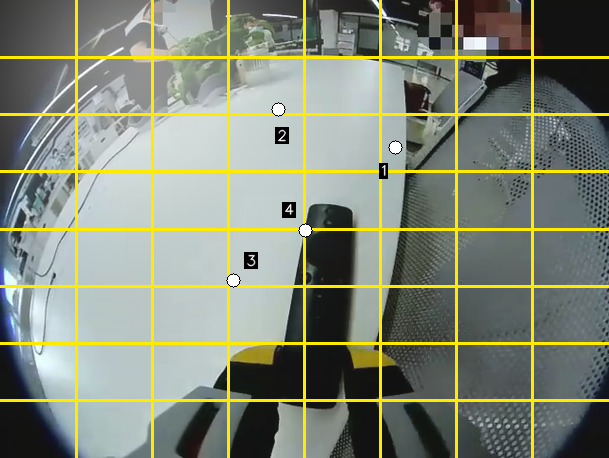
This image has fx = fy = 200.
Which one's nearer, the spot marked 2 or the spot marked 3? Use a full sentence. In the comparison between the spot marked 2 and the spot marked 3, the closer to the camera is the spot marked 3.
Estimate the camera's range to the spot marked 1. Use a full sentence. The range from the camera to the spot marked 1 is 9 inches.
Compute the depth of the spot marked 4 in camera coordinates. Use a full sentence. The spot marked 4 appears at a camera distance of 5 inches.
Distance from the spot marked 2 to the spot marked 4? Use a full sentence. The spot marked 4 and the spot marked 2 sit about 12 inches from each other.
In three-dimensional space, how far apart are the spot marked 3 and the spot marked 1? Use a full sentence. The distance separating the spot marked 3 and the spot marked 1 is roughly 10 inches.
